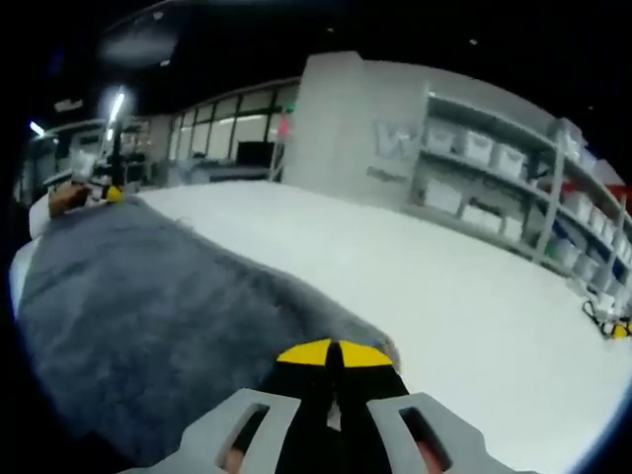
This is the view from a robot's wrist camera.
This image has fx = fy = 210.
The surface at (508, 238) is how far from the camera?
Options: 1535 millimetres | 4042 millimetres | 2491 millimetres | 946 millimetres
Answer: 1535 millimetres
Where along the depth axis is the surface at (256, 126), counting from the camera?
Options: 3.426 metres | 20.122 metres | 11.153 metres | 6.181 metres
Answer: 3.426 metres
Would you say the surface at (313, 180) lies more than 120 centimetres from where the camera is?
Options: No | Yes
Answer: Yes
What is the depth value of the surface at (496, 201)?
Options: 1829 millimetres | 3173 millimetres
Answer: 1829 millimetres
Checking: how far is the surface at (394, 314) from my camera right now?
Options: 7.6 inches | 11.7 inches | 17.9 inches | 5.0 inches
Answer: 7.6 inches
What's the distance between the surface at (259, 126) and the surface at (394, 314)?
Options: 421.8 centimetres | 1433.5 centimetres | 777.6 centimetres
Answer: 421.8 centimetres
